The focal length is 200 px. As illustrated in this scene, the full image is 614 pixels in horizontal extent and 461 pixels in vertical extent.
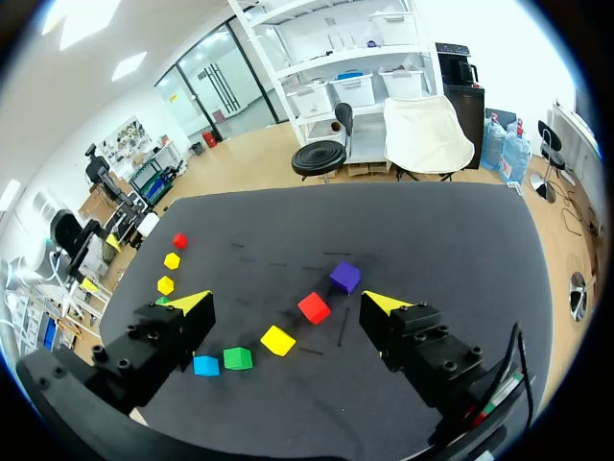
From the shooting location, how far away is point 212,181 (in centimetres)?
278.6

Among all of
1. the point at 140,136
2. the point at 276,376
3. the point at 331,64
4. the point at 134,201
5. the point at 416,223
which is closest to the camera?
the point at 276,376

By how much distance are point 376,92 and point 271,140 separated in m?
2.033

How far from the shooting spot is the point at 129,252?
256.8 cm

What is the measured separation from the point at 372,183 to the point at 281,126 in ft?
11.014

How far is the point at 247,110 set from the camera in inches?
140.51

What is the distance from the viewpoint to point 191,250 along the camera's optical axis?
495 millimetres

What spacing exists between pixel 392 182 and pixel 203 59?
4.400 metres

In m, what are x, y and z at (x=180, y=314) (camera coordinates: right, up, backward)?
(-0.046, -0.038, -0.068)

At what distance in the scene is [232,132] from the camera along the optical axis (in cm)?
409.2

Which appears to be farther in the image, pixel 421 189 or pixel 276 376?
pixel 421 189

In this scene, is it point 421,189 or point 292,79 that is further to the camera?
point 292,79

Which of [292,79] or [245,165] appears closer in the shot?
[292,79]

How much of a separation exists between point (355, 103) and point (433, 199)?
118.1cm

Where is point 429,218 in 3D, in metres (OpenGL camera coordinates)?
(0.234, 0.008, -0.292)

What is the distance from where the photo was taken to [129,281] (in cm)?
52.0

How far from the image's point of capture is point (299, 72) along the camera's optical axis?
1.479 meters

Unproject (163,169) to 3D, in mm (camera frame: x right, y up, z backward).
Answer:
(-2972, 1225, -3852)

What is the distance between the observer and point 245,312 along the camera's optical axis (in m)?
0.312

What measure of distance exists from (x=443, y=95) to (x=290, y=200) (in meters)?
1.228

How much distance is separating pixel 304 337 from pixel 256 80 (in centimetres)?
374.5

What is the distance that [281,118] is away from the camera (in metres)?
3.430

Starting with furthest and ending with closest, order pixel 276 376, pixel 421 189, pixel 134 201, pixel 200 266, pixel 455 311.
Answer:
pixel 134 201 → pixel 200 266 → pixel 421 189 → pixel 276 376 → pixel 455 311
